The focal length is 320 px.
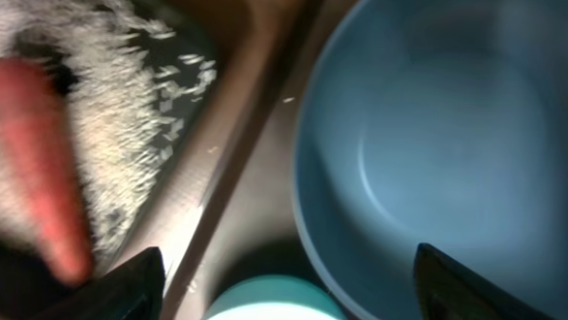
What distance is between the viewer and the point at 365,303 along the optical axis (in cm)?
16.8

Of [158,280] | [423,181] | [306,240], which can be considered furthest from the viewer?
[423,181]

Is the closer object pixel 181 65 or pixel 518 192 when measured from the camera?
pixel 181 65

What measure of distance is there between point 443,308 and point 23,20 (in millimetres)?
236

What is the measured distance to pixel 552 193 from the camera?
197mm

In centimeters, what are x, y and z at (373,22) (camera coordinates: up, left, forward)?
(7.3, -4.8, 16.6)

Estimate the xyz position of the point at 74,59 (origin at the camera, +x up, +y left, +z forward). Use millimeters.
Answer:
(57, 119, 177)

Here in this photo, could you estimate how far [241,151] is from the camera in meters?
0.19

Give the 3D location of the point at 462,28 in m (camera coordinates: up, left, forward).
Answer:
(0.076, -0.103, 0.178)

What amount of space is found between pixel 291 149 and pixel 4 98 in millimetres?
150

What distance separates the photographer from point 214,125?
186mm

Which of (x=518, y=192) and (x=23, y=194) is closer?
(x=23, y=194)

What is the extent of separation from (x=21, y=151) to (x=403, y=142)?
21.1 centimetres

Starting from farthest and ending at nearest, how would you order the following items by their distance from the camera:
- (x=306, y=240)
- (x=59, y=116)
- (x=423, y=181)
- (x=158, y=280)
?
(x=423, y=181) > (x=59, y=116) > (x=306, y=240) > (x=158, y=280)

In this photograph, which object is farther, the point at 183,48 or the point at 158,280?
the point at 183,48

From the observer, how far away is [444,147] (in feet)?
0.63

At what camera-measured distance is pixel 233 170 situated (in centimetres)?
19.1

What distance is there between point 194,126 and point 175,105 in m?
0.02

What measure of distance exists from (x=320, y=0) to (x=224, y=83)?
2.81 inches

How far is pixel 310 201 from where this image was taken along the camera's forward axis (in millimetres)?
163

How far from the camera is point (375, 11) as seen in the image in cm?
16.3

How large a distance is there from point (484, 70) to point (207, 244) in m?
0.20

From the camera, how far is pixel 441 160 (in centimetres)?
19.5
